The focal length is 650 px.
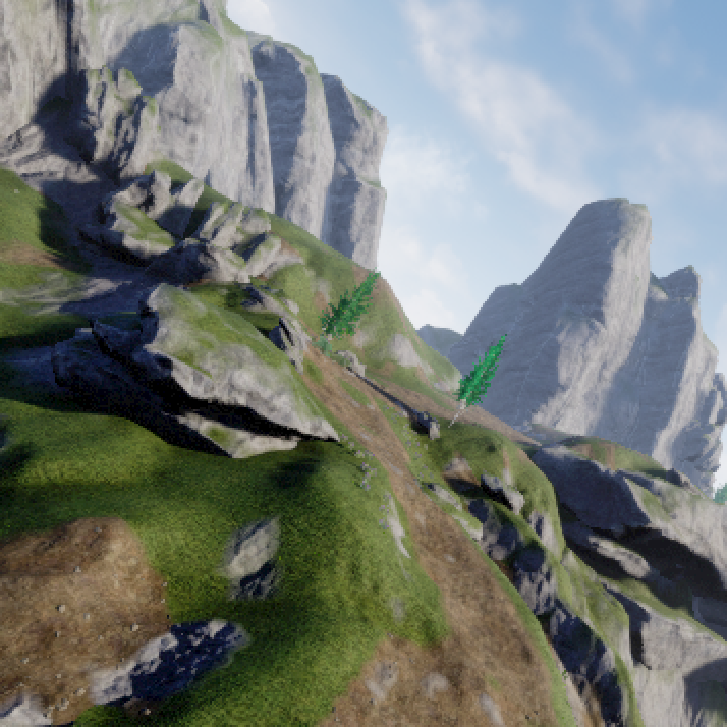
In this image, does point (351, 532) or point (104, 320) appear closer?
point (351, 532)

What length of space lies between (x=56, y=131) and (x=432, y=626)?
6963cm

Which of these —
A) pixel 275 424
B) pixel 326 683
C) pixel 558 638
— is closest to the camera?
pixel 326 683

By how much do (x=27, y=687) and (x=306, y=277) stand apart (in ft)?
192

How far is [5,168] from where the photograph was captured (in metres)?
71.8

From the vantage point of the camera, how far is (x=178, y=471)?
3364 cm

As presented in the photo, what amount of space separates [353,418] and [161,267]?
960 inches

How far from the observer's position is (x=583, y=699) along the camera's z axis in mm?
38778

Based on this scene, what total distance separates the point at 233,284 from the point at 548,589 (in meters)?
37.3

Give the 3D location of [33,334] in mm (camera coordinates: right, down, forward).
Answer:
(-23448, -1798, 50525)

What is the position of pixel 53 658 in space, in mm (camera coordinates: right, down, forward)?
(-9844, 9600, 21646)

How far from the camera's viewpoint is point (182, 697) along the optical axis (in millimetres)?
20860

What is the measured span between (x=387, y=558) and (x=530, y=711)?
378 inches

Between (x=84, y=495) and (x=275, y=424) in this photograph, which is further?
(x=275, y=424)

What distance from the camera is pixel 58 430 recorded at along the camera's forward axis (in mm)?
33678

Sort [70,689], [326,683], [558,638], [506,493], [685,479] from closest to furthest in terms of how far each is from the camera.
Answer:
[70,689], [326,683], [558,638], [506,493], [685,479]

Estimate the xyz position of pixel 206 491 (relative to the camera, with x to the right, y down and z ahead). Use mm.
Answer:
(-7410, 6328, 32259)

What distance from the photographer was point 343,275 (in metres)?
80.1

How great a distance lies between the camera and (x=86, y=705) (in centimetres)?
2023

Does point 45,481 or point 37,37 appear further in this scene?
point 37,37

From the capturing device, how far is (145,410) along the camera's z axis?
37715mm

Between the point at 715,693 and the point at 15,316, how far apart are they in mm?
77503

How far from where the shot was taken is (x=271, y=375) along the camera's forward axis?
39.0 metres
